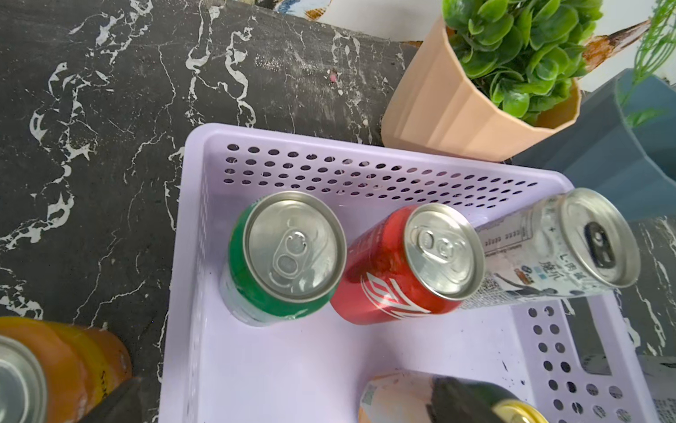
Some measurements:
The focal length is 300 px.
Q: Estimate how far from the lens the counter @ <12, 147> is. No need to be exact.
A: 8 inches.
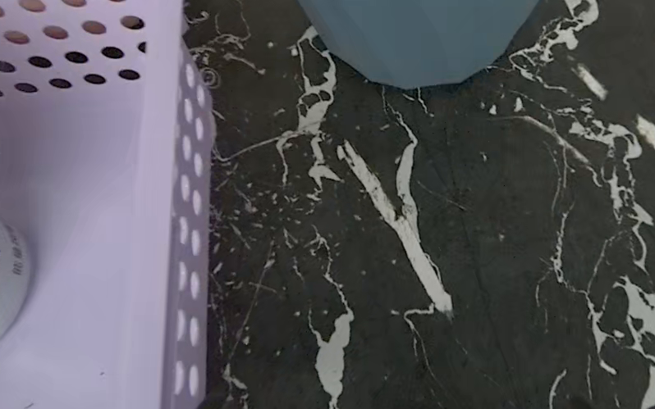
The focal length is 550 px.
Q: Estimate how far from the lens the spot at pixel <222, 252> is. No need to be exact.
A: 10 inches.
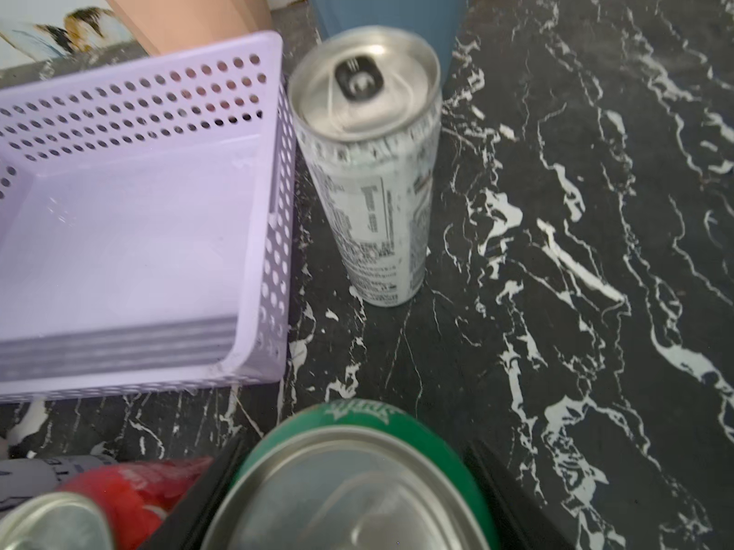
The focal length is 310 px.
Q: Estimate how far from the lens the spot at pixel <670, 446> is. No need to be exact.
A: 7 inches.
